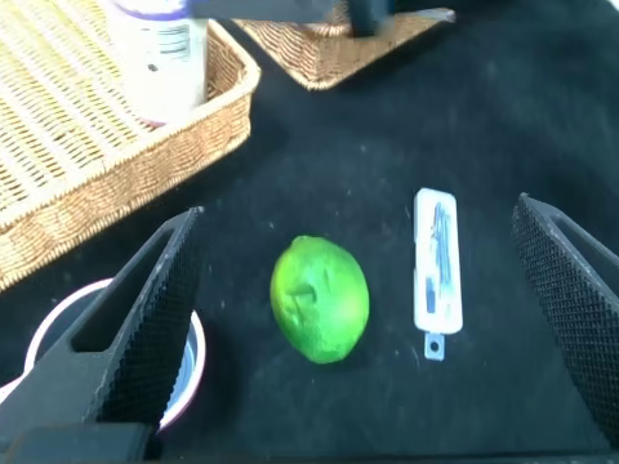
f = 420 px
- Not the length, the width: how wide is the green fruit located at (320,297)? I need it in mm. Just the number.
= 71
